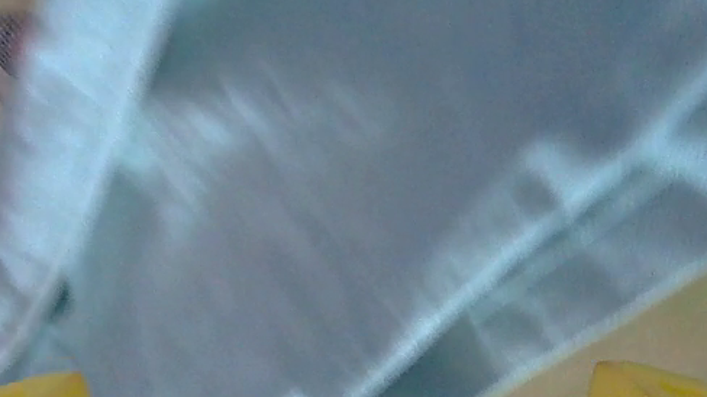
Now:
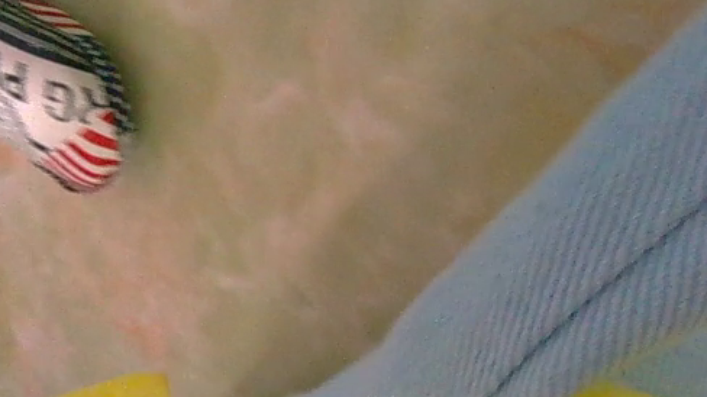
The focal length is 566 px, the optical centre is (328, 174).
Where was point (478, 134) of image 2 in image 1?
[391, 141]
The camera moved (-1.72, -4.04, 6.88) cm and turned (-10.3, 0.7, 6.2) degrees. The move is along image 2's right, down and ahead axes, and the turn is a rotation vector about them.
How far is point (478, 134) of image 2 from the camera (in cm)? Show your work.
In image 1: (391, 141)
Lens distortion: small
With the camera's turn undone = (391, 141) rotated by (10.3, -0.7, -6.2) degrees = (376, 30)
Disparity in y = 30 − 134 = -104 px
Pixels from centre = 30 − 174 = -144 px
Depth = (focal length × move down − pixels from centre × move ahead) ÷ disparity = (566 × (-4.04) − (-144) × 6.88) ÷ (-104) = (-2286.64 − (-990.72)) ÷ (-104) = -1295.92 ÷ (-104) = 12.5 cm
